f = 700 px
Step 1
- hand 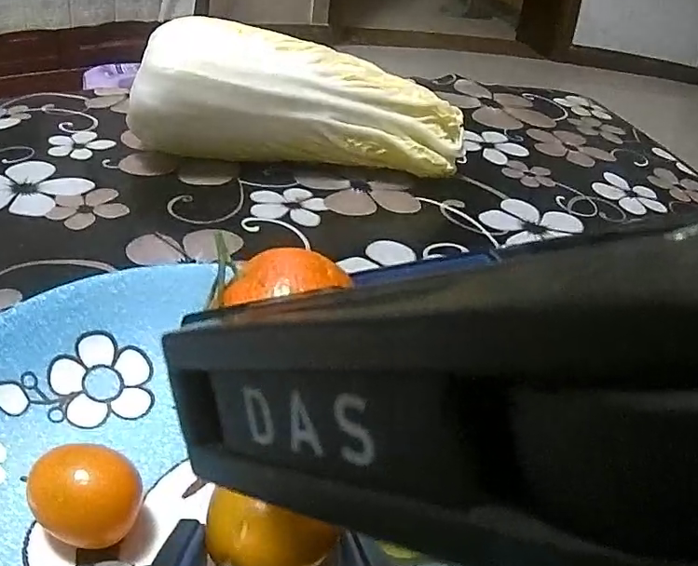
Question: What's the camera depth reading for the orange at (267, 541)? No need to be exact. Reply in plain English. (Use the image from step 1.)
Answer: The orange at (267, 541) has a depth from the camera of 14 cm.

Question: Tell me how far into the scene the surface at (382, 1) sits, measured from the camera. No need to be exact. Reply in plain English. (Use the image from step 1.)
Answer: The surface at (382, 1) has a depth from the camera of 298 cm.

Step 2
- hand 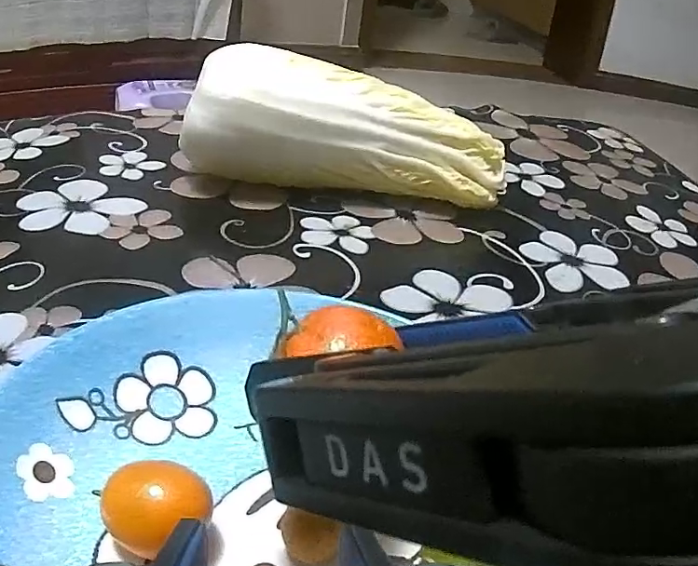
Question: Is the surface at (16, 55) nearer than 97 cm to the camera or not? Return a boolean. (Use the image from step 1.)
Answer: False

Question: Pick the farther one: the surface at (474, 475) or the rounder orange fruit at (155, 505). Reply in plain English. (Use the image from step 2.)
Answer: Of the surface at (474, 475) and the rounder orange fruit at (155, 505), the one sitting further away is the rounder orange fruit at (155, 505).

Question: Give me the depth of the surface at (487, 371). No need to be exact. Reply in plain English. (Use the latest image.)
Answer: Measured from the camera, the surface at (487, 371) is 7 cm away.

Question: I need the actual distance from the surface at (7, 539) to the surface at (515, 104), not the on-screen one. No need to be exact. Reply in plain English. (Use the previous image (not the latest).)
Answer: The straight-line distance between the surface at (7, 539) and the surface at (515, 104) is 54 cm.

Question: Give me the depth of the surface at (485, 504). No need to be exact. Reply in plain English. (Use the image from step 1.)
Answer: Along the camera's viewing axis, the surface at (485, 504) is 5 cm out.

